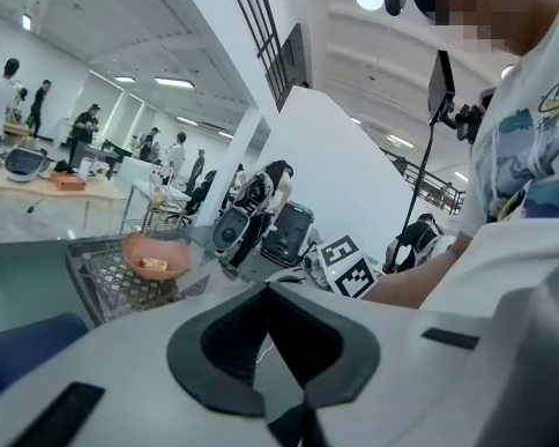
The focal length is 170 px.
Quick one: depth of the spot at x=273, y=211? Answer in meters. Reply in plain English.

Measured from the camera, the spot at x=273, y=211 is 1.8 meters away.

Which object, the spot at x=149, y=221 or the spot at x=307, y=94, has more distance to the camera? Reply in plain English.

Given the spot at x=149, y=221 and the spot at x=307, y=94, the farther one from the lens is the spot at x=307, y=94.

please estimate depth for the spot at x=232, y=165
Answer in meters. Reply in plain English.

From the lens, the spot at x=232, y=165 is about 2.9 meters away.

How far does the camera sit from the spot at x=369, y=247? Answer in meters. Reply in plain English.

From where the picture was taken, the spot at x=369, y=247 is about 3.4 meters away.

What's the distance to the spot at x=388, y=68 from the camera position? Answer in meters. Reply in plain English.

Along the camera's viewing axis, the spot at x=388, y=68 is 3.3 meters out.

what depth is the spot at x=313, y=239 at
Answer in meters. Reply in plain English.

In camera coordinates, the spot at x=313, y=239 has a depth of 3.2 meters.

